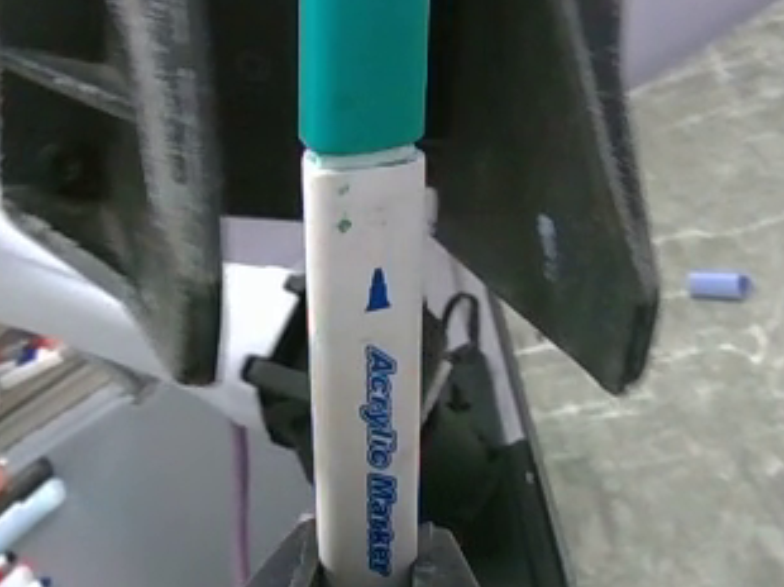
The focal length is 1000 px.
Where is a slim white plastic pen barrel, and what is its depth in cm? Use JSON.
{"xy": [362, 201], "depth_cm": 9.5}
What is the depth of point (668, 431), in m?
0.484
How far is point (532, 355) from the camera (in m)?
0.570
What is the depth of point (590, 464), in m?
0.500
